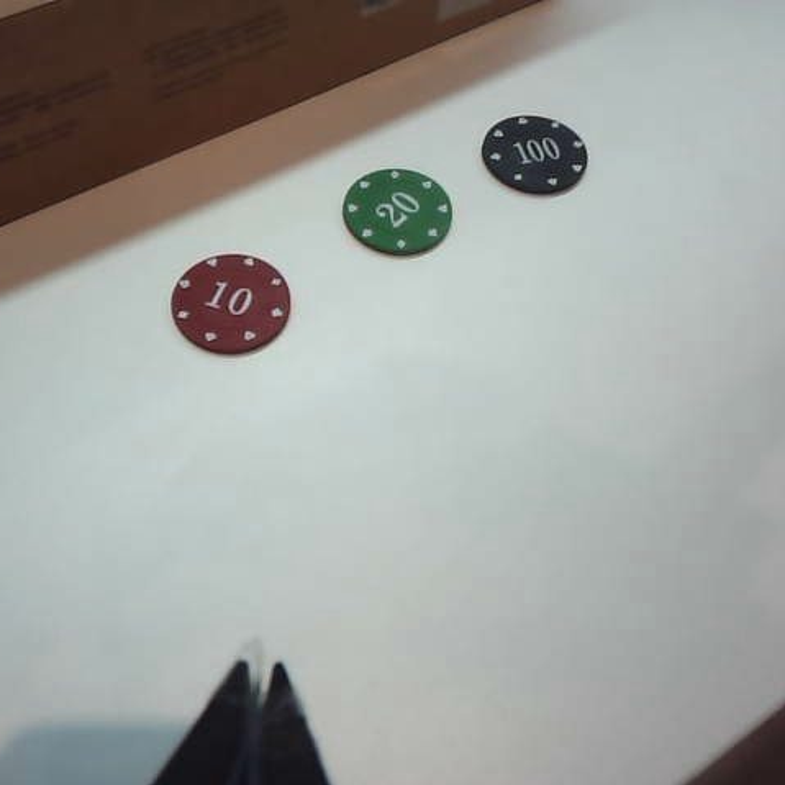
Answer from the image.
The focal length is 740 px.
The cardboard box at x=36, y=115 lies roughly 202 mm from the fingertips.
